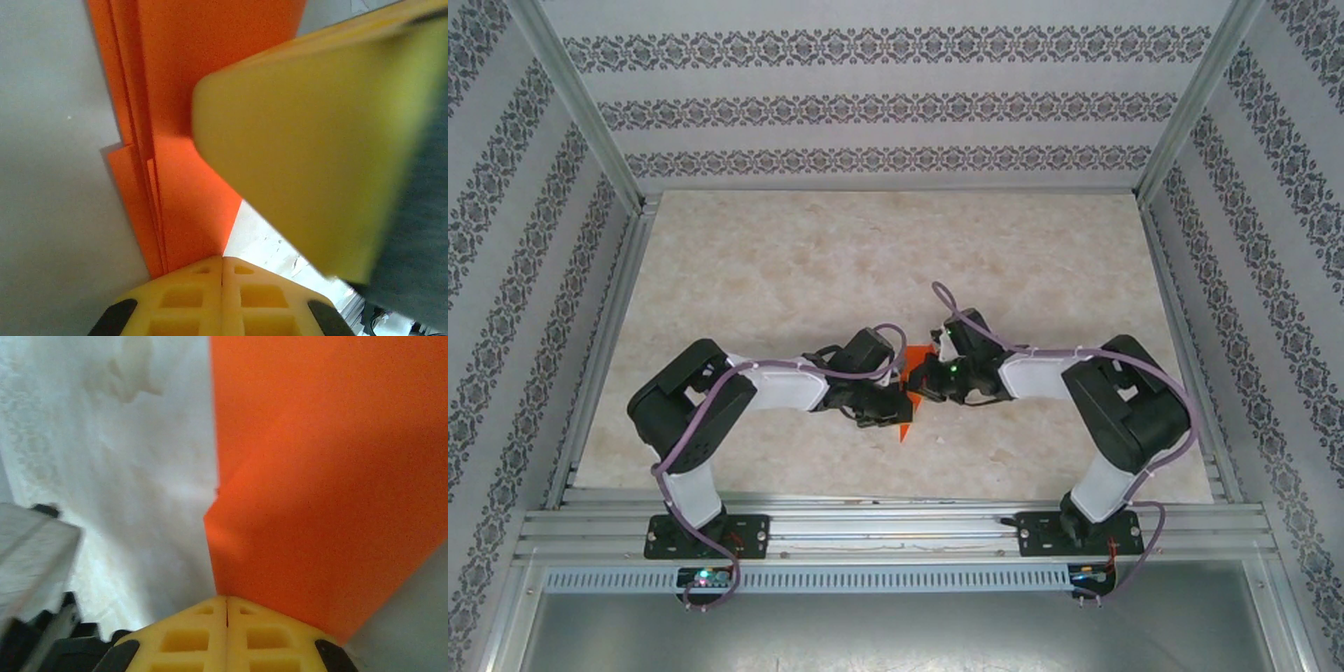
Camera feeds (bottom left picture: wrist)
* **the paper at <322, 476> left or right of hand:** right
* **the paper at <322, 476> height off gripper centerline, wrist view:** 0.05m up
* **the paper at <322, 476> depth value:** 0.06m
